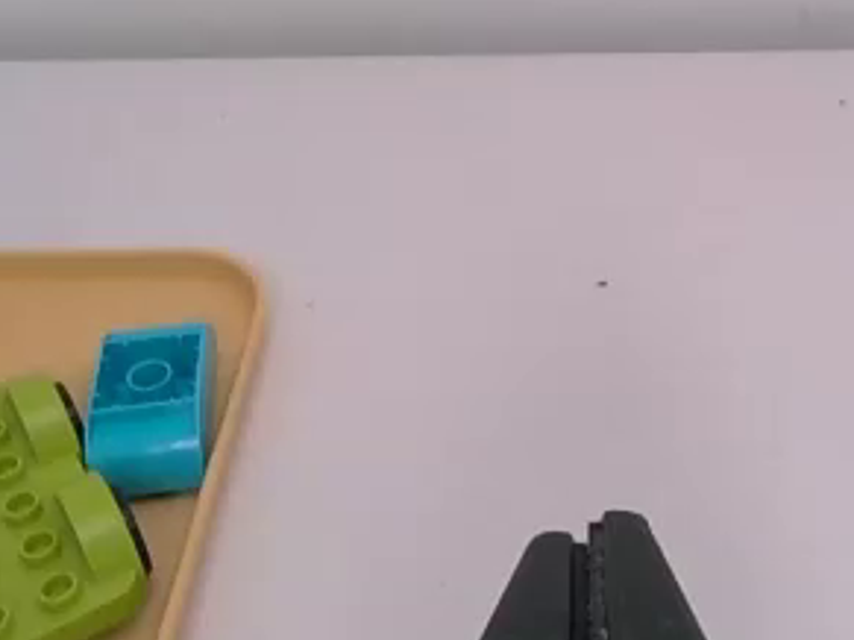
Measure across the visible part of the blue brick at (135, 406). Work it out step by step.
True size ≈ 3.5 cm
Edge pixels: (91, 403), (208, 412)
Size in pixels = √((208 − 91)² + (412 − 403)²) = 117 px
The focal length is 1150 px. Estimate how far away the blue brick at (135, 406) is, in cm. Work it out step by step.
Depth = focal length × true size ÷ size in pixels = 1150 × 3.5 ÷ 117 = 34.4 cm
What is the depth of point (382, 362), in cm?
38.3
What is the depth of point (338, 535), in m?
0.324
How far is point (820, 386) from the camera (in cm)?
37.5
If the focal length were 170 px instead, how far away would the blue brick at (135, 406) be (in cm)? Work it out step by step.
Depth = focal length × true size ÷ size in pixels = 170 × 3.5 ÷ 117 = 5.1 cm
